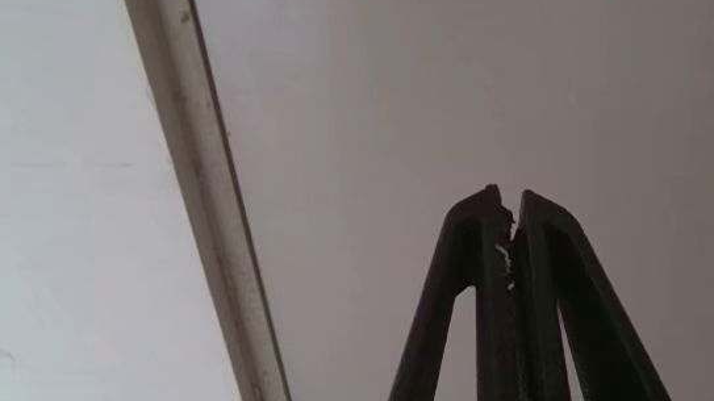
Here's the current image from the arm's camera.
The estimated depth of pixel x=13, y=257 from the camera is 73.0 cm.
The estimated depth of pixel x=664, y=78 from the camera is 58.3 cm.
The estimated depth of pixel x=211, y=318 from the camera is 74.5 cm.
The estimated depth of pixel x=207, y=176 from the camera is 69.0 cm.
The estimated depth of pixel x=587, y=183 from the camera is 64.3 cm.
The estimated depth of pixel x=203, y=212 from the camera is 70.2 cm.
